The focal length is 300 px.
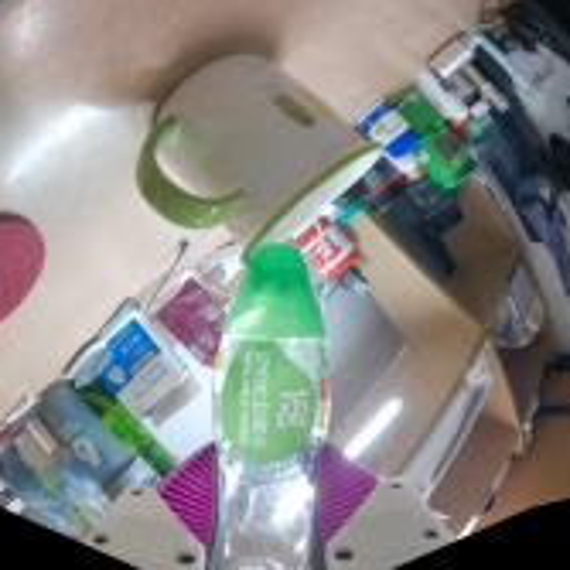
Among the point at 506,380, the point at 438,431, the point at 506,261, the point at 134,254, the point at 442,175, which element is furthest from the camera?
the point at 506,261

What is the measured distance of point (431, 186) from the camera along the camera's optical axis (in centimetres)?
60.2

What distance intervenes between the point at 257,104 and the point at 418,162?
1.462ft

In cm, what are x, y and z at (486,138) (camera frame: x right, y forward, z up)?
(46.3, 49.5, 35.5)

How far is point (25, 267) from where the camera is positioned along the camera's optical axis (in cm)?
12.0

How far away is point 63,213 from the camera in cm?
13.1

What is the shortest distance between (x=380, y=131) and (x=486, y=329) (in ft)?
1.403

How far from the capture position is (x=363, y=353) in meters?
0.754

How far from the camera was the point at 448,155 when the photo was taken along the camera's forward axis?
393mm

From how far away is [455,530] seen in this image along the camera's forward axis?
15.78 inches

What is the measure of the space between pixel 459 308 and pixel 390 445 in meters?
0.296

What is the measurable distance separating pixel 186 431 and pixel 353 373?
0.440m

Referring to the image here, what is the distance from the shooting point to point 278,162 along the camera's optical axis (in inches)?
4.40

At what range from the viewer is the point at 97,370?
36.2 centimetres

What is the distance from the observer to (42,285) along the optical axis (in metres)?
0.159

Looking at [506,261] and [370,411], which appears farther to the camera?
[506,261]

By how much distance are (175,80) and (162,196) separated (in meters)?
0.078

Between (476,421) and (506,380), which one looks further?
(476,421)

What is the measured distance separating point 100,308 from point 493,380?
0.745 meters

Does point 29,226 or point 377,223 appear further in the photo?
point 377,223

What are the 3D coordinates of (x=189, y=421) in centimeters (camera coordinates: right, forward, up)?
(-21.9, 61.2, -31.1)

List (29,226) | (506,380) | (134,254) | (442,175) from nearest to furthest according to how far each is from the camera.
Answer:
(29,226)
(134,254)
(442,175)
(506,380)

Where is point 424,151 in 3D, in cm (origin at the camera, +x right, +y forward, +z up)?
(23.0, 41.6, 22.5)
